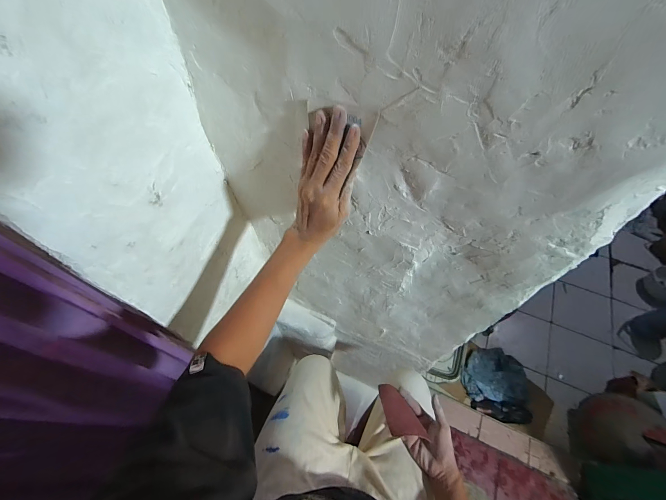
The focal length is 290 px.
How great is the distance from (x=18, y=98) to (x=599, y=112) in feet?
1.34

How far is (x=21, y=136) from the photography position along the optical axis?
0.22 m

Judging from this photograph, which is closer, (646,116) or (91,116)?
(646,116)

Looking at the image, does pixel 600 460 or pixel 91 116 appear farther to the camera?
pixel 600 460

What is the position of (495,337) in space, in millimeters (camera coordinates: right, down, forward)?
(906, 486, 1585)

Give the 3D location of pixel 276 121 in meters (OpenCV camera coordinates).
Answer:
(-0.065, -0.148, 0.330)

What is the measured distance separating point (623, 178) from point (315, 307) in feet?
2.20

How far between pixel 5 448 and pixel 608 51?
948mm

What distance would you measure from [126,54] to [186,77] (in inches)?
2.73

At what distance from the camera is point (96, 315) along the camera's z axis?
1.567 ft

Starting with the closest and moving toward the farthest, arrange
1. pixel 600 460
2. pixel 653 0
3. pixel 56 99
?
pixel 653 0, pixel 56 99, pixel 600 460

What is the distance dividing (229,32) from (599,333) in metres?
2.15

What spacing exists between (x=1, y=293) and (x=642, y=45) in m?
0.64

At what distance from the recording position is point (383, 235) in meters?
0.40

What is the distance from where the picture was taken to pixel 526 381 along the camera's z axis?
145.5 centimetres

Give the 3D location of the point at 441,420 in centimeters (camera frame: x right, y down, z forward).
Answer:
(20.9, 33.0, 55.1)

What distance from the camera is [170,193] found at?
365mm

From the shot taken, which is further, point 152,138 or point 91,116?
point 152,138

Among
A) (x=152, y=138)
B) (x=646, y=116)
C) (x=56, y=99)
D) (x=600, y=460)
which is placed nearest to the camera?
(x=646, y=116)

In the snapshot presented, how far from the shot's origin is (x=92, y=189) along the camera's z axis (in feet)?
0.91

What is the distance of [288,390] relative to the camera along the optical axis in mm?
667

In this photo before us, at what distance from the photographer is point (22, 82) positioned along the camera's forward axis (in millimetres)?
208

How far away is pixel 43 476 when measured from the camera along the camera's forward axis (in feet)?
1.81
